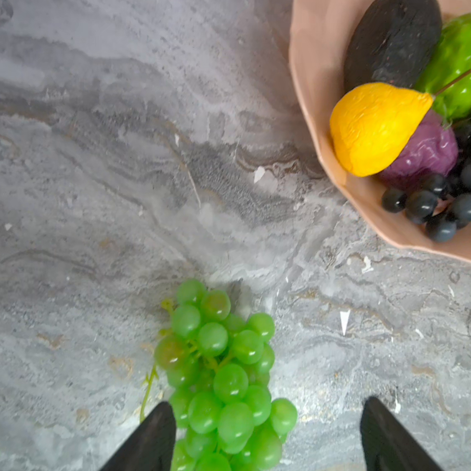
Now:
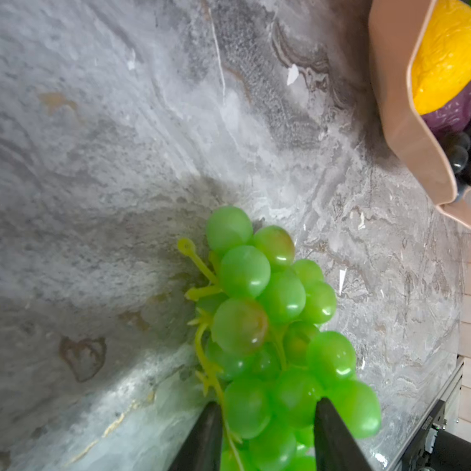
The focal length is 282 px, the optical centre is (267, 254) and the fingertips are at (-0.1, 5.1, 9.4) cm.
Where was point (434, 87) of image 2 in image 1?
[364, 155]
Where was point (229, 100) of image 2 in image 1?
[204, 209]
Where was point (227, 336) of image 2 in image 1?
[159, 359]
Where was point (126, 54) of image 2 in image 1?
[137, 209]
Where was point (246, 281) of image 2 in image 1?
[180, 327]
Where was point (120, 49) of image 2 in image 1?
[134, 207]
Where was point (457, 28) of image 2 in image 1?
[364, 112]
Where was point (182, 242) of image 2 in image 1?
[165, 302]
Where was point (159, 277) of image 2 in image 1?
[162, 323]
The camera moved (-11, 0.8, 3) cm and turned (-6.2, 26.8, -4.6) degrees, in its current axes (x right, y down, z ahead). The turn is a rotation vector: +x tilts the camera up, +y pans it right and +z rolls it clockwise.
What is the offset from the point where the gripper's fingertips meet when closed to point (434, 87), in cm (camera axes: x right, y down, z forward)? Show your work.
Same point in image 1: (364, 155)
Lens distortion: small
Corrected for the turn = (364, 155) rotated by (6.2, -26.8, 4.6) degrees = (238, 128)
Shift in x = 238 - 434 = -196 px
Pixels from centre = 238 - 267 = -29 px
Depth = (focal length × move right - pixels from centre × move ahead) / shift = (282 × (-11) - (-29) × 3) / (-196) = (-3102 - (-87)) / (-196) = -3015 / (-196) = 15.4 cm
Right of the camera ≈ 9.1 cm
Down from the camera ≈ -8.5 cm
Offset = (right, down, depth) - fingertips = (9.1, -8.5, 15.4) - (-0.1, 5.1, 9.4) = (9.2, -13.6, 6.0) cm
Is that point where the fingertips would close? no
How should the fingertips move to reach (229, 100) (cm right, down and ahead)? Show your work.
Same point in image 1: (204, 209)
Lens distortion: small
Corrected for the turn = (204, 209) rotated by (6.2, -26.8, 4.6) degrees = (38, 147)
Shift in x = 38 - 229 = -191 px
Pixels from centre = 38 - 267 = -229 px
Depth = (focal length × move right - pixels from centre × move ahead) / shift = (282 × (-11) - (-229) × 3) / (-191) = (-3102 - (-687)) / (-191) = -2415 / (-191) = 12.6 cm
Right of the camera ≈ -1.7 cm
Down from the camera ≈ -6.4 cm
Offset = (right, down, depth) - fingertips = (-1.7, -6.4, 12.6) - (-0.1, 5.1, 9.4) = (-1.6, -11.5, 3.2) cm
Is that point where the fingertips would close? no
